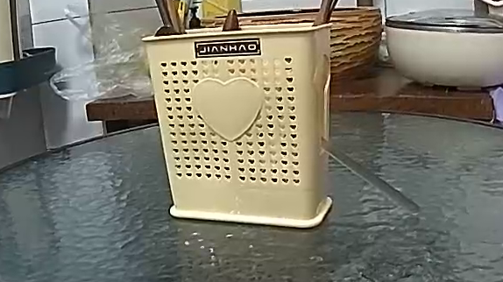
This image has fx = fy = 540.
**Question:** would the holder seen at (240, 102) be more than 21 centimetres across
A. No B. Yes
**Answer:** A

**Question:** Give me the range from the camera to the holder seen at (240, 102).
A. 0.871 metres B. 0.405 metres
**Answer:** B

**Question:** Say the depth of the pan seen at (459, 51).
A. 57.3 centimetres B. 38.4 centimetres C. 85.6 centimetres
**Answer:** C

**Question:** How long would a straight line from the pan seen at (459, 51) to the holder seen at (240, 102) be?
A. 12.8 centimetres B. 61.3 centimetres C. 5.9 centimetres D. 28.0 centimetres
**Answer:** B

